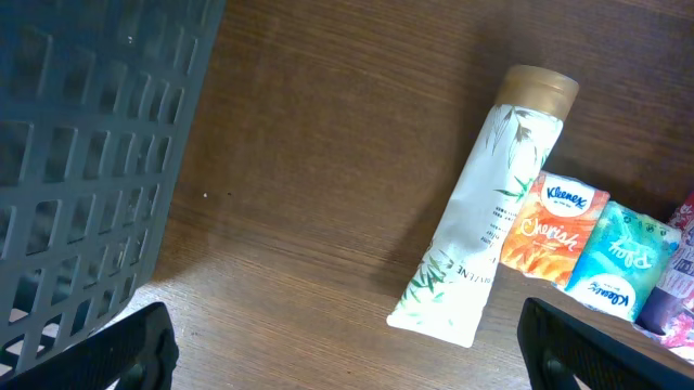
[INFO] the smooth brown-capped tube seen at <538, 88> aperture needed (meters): 0.027
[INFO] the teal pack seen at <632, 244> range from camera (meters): 0.244
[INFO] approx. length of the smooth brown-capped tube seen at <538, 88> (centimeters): 4.7
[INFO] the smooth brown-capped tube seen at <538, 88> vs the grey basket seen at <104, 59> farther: smooth brown-capped tube
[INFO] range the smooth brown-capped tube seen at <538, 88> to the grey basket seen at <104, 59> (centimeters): 25.3
